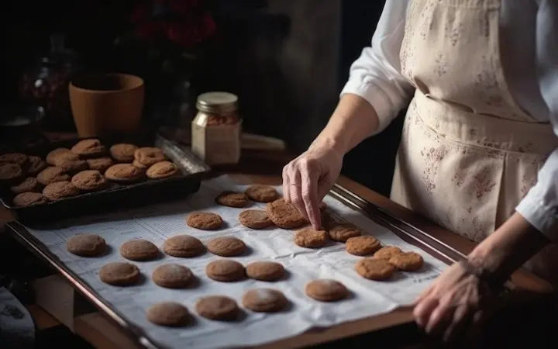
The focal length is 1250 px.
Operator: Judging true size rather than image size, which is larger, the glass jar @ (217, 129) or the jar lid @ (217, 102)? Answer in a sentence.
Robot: The larger object between the glass jar @ (217, 129) and the jar lid @ (217, 102) turns out to be the glass jar.
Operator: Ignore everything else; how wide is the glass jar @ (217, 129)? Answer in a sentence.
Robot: The glass jar @ (217, 129) is roughly 0.08 metres across.
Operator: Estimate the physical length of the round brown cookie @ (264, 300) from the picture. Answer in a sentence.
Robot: Lengthwise, the round brown cookie @ (264, 300) comes in at around 0.06 metres.
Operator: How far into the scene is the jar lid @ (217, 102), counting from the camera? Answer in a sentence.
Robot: From the viewpoint of this photo, the jar lid @ (217, 102) is 2.05 metres away.
